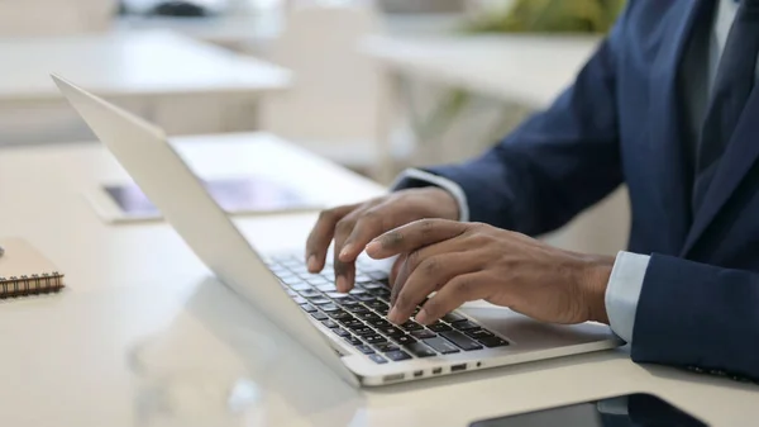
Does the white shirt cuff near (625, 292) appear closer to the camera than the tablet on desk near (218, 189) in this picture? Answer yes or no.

Yes.

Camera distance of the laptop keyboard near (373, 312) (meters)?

Approximately 1.298 m.

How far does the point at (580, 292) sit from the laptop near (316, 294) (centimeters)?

Approximately 21.4 cm.

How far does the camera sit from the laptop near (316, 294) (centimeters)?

Approximately 134.6 cm.

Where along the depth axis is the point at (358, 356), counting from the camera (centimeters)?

Approximately 120.7 cm.

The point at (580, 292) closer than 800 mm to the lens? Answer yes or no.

No.

